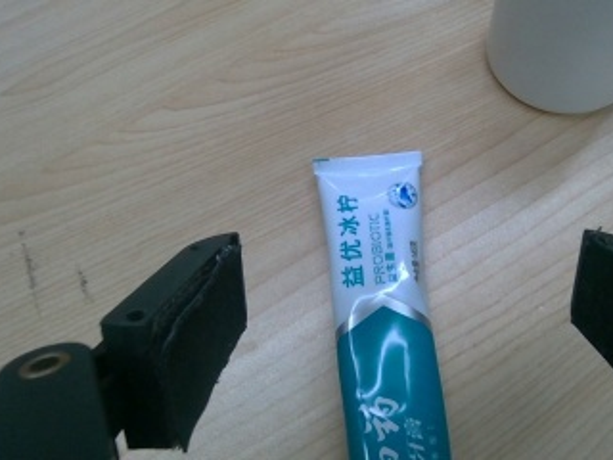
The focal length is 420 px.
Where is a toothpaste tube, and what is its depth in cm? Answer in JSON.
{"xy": [366, 184], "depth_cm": 17.0}
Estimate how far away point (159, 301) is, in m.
0.07
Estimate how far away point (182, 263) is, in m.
0.08
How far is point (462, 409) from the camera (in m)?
0.15
